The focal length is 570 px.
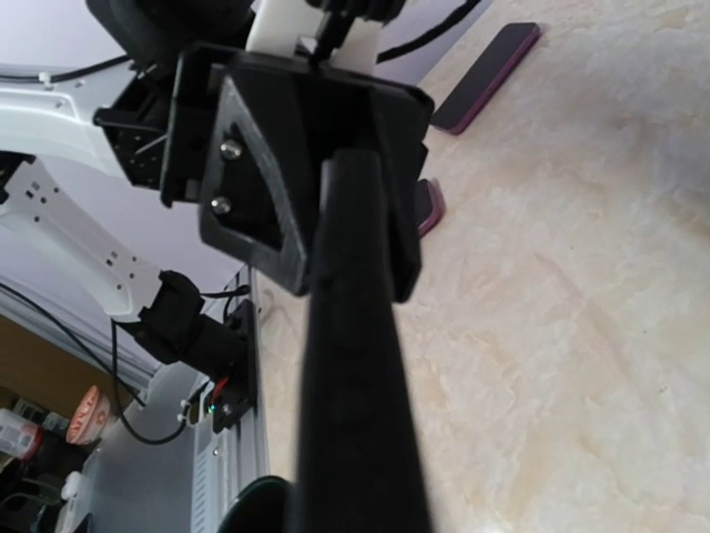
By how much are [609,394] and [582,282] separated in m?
0.08

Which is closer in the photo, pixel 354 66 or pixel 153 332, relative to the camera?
pixel 354 66

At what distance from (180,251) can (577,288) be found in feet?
2.14

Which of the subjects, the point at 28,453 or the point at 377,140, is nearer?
the point at 377,140

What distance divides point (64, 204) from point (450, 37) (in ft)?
1.71

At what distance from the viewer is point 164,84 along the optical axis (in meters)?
0.28

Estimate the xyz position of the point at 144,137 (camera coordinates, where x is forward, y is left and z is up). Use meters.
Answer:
(0.300, 0.114, 0.072)

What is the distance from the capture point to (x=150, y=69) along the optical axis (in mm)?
269

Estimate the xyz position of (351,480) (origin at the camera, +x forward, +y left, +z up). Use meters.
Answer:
(0.047, 0.000, -0.018)

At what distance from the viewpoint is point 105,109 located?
309 millimetres

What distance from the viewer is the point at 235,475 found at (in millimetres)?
529

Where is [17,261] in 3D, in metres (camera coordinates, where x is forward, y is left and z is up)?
(0.792, 0.510, 0.008)

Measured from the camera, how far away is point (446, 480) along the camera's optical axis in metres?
0.33

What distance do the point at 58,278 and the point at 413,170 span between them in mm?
801

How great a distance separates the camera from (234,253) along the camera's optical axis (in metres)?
0.18

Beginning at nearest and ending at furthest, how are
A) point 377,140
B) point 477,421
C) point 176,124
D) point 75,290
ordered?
point 377,140 → point 176,124 → point 477,421 → point 75,290

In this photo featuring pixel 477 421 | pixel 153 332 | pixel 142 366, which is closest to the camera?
pixel 477 421

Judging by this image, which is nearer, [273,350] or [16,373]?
[273,350]

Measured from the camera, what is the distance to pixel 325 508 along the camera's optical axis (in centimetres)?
4.5

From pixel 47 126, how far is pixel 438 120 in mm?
399

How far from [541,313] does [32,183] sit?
43.7cm

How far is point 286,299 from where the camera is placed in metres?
0.67

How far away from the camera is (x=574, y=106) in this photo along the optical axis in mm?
436
